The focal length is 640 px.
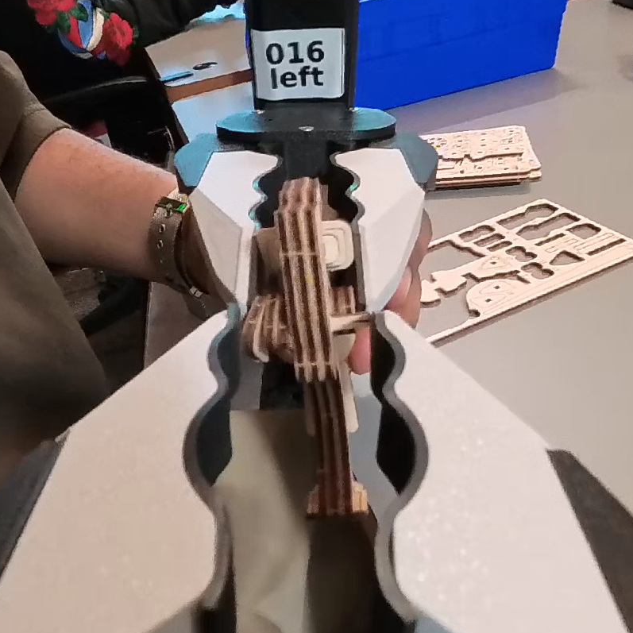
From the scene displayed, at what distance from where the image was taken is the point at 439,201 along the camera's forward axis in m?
0.478

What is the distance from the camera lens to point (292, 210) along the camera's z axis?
0.145 m

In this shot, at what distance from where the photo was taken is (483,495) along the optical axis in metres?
0.083

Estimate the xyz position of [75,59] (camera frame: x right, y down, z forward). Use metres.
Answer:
(-0.383, -0.402, 1.048)

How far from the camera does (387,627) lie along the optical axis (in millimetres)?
72

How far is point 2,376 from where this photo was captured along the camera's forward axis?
25.9 centimetres

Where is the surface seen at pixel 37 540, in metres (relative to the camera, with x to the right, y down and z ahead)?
(-0.034, 0.027, 0.075)

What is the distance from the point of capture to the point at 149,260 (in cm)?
35.5

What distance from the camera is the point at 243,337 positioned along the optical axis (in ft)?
0.490

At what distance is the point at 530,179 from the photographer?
1.586 ft

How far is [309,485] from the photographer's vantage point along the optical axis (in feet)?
1.220

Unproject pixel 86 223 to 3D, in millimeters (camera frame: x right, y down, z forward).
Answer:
(-133, -52, 371)
